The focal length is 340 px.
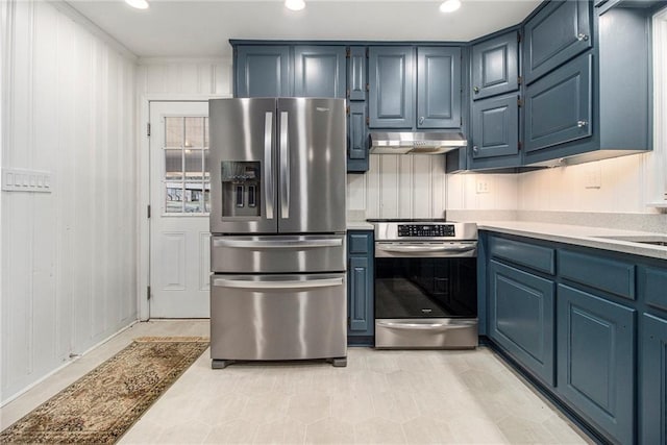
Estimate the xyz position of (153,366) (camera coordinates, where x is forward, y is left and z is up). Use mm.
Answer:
(2275, 1196, -957)

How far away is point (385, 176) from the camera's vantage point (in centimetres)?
304

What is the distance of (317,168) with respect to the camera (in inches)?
87.7

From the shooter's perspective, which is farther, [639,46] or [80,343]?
[80,343]

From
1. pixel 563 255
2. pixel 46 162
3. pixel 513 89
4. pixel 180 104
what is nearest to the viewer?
pixel 563 255

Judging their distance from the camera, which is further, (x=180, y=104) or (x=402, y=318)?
(x=180, y=104)

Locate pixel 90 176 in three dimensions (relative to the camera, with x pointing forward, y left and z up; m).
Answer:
(2.53, 1.80, 0.34)

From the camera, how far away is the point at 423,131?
2730 millimetres

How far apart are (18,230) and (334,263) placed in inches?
71.6

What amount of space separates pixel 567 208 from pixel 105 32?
3.73 meters

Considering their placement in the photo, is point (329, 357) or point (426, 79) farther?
point (426, 79)

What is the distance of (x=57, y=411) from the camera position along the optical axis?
177 centimetres

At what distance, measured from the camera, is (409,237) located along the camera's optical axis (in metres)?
2.43

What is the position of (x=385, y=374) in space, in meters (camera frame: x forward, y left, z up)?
(2.16, -0.33, -0.96)

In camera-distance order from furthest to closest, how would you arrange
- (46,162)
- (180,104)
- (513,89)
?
(180,104), (513,89), (46,162)

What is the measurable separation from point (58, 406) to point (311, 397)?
1.33 metres

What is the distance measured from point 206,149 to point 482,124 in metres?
2.41

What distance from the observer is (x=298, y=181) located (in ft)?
7.27

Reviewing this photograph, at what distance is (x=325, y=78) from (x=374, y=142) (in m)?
0.65

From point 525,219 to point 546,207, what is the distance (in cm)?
23

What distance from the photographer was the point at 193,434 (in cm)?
158

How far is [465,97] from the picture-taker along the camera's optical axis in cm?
274

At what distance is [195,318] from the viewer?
3236 mm
